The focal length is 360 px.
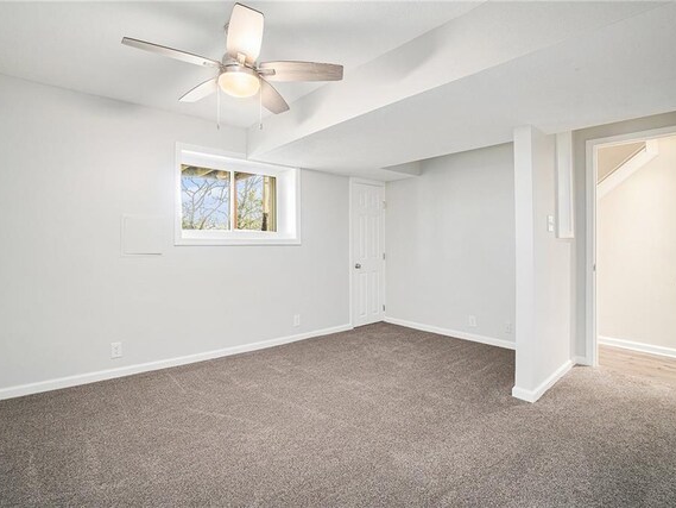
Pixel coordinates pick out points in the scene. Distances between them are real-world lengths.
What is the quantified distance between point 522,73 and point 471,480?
209cm

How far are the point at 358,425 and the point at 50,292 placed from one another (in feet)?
8.43

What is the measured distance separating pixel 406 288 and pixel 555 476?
339cm

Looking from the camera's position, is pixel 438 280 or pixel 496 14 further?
pixel 438 280

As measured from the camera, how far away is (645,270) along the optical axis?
4.00 m

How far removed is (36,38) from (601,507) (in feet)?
12.8

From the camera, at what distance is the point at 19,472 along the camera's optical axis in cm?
181

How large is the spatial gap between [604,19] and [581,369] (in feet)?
9.83

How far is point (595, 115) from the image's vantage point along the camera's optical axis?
8.43 ft

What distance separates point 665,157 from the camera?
3832 millimetres

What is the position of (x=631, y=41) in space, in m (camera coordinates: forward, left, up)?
(1.65, -1.30, 0.94)

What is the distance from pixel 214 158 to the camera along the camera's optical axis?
12.4 feet

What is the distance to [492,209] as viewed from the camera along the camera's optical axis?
428cm

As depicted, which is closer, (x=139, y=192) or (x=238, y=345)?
(x=139, y=192)

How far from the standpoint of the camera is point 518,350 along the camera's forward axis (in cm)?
283

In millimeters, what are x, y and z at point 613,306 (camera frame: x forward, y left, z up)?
(4254, -3139, -597)

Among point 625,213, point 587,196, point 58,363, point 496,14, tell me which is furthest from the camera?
point 625,213

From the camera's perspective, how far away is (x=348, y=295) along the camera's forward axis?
4.97 m

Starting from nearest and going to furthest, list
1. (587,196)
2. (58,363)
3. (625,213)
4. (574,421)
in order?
(574,421) → (58,363) → (587,196) → (625,213)

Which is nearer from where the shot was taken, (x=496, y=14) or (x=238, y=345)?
(x=496, y=14)

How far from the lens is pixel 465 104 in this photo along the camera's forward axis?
2.37 meters

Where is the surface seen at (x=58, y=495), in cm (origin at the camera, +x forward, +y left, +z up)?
(165, 129, -112)

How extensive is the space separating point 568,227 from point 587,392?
1353mm
